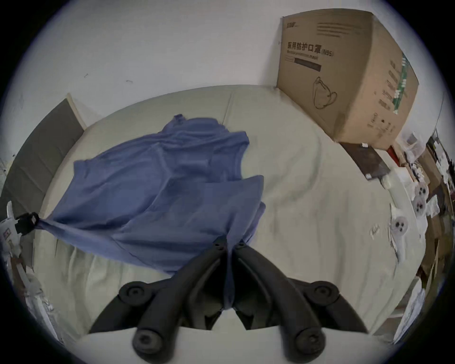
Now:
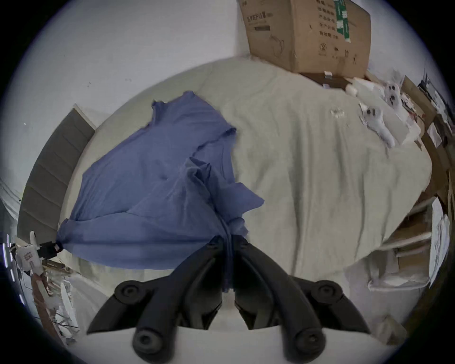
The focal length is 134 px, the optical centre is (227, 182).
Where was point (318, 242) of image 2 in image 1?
out of view
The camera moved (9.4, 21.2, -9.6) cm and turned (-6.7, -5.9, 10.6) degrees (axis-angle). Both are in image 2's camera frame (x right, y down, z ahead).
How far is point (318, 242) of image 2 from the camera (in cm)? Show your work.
Same point in image 1: out of view, so can't triangulate
Depth by eye: about 13.4 cm
